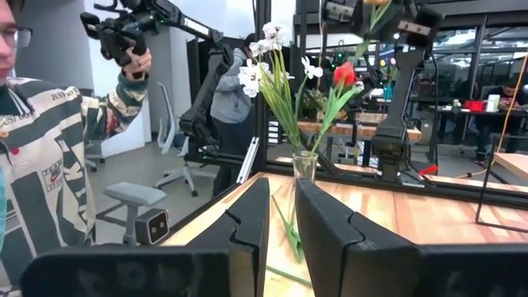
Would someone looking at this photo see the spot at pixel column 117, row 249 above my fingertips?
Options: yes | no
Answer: no
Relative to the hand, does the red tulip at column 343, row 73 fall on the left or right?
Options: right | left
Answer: right
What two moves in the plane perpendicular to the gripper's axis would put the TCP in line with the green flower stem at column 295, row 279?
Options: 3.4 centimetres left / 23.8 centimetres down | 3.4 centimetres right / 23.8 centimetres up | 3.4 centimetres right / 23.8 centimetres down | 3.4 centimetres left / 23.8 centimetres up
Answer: 3.4 centimetres right / 23.8 centimetres down
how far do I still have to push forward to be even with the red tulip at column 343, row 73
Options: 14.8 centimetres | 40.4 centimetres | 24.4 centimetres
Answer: 40.4 centimetres
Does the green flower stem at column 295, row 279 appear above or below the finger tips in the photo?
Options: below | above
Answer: below
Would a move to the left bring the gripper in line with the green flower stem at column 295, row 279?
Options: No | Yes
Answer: No
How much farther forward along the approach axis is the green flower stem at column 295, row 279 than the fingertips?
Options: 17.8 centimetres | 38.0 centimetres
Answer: 17.8 centimetres
